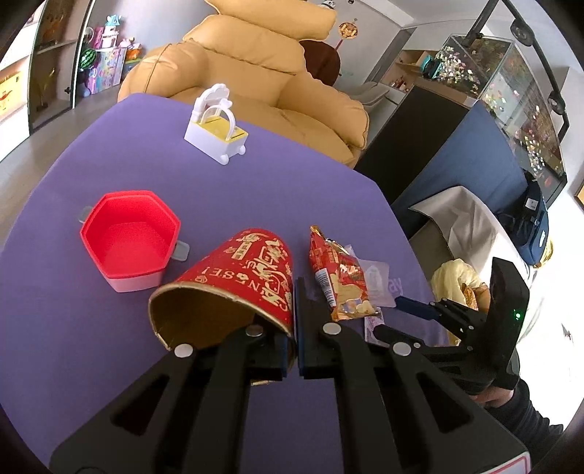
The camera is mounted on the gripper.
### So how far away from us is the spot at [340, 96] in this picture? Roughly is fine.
Estimated at 66 centimetres.

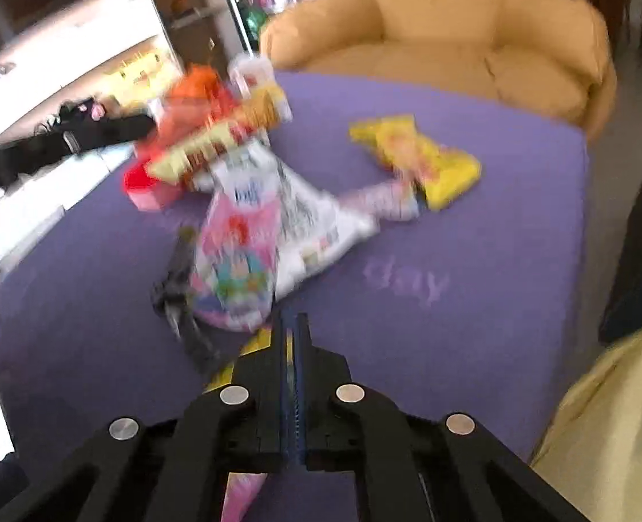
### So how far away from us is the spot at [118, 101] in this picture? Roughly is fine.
Estimated at 155 centimetres.

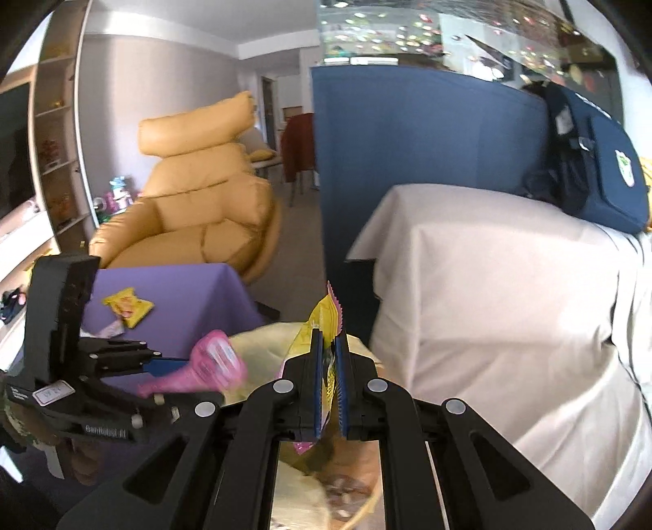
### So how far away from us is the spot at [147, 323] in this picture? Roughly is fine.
Estimated at 36 centimetres.

